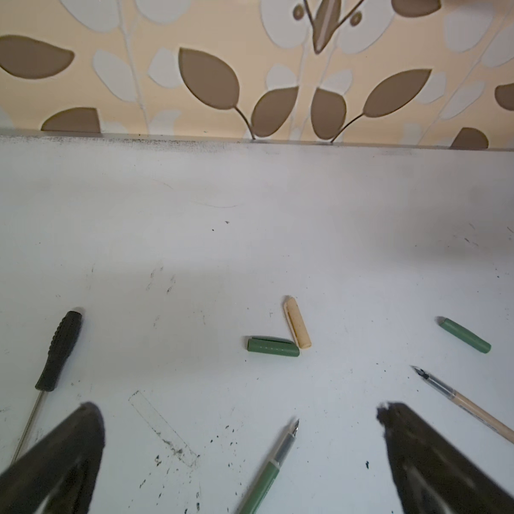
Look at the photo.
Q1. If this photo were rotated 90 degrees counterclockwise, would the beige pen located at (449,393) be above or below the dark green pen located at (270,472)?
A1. above

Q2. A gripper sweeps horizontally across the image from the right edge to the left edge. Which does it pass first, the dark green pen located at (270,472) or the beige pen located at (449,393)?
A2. the beige pen

